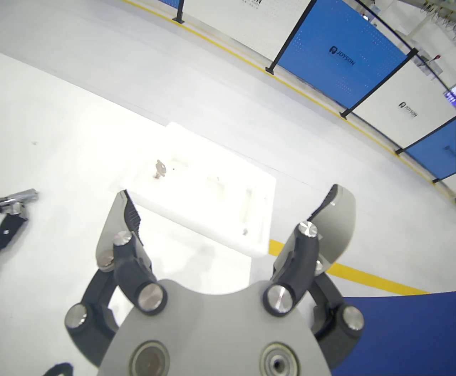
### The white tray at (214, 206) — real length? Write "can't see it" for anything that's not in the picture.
About 30.1 cm

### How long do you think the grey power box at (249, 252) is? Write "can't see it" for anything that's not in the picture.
can't see it

